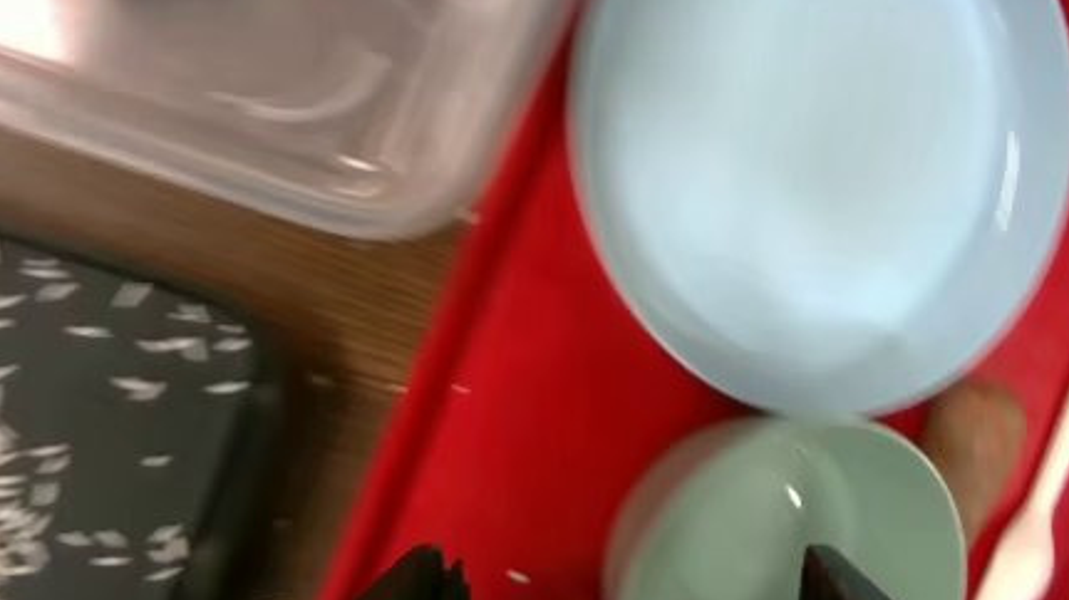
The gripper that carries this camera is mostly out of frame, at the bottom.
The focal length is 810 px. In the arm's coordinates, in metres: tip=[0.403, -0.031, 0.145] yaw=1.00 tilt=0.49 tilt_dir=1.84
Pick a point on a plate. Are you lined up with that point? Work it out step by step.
Plate: pixel (832, 127)
Where the gripper would land: (454, 364)
Gap right in the image ≈ 0.126 m
Gap up in the image ≈ 0.076 m
Image right, in the arm's axes = (cos(yaw), sin(yaw)) = (cos(1.00), sin(1.00)) = (0.540, 0.841)
Image up, in the arm's axes = (-sin(yaw), cos(yaw)) = (-0.841, 0.540)
Move = gap right * image right + gap up * image up = 0.126 * (0.540, 0.841) + 0.076 * (-0.841, 0.540) = (0.004, 0.147) m
New position = tip + move = (0.403, -0.031) + (0.004, 0.147) = (0.407, 0.116) m
Length of the move = sqrt(0.004^2 + 0.147^2) = 0.147 m
Lined up (within 0.02 m)? 0.147 >= 0.02, so no
